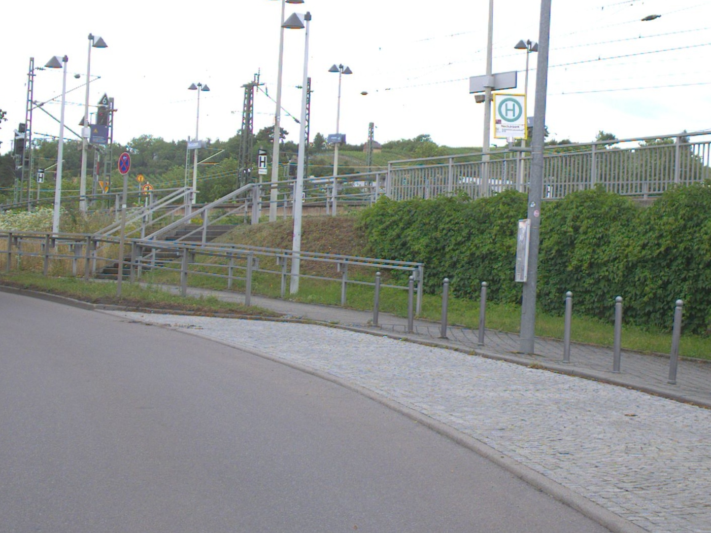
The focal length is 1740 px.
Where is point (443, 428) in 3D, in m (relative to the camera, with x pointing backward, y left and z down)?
(-14.09, -0.71, 1.30)

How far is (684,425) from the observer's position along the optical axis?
14.5 m

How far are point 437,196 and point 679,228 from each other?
8598mm

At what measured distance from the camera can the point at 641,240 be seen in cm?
3241

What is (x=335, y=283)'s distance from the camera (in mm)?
37823

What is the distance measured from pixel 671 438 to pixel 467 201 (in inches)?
950

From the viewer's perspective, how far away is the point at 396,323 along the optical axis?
29.1 meters

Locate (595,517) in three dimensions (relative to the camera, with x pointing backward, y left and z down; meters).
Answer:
(-9.63, -1.33, 1.38)

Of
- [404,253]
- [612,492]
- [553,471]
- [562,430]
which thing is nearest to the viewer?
[612,492]

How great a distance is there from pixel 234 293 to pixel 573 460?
2504 centimetres

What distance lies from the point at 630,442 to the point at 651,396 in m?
4.22

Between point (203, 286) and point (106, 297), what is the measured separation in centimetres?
605

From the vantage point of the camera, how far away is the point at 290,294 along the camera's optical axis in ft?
121

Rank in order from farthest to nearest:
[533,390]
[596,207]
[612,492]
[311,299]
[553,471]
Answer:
1. [311,299]
2. [596,207]
3. [533,390]
4. [553,471]
5. [612,492]

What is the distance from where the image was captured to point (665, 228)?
32.0m

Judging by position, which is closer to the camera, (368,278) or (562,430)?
(562,430)

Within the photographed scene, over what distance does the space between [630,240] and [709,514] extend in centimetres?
2325

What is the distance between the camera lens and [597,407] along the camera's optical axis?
628 inches

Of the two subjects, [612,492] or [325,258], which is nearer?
[612,492]

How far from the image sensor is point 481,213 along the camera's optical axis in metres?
36.7

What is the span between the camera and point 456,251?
37.5m

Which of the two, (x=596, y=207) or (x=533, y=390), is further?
(x=596, y=207)

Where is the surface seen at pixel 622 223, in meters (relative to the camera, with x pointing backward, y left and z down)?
(-33.18, -5.10, -0.82)
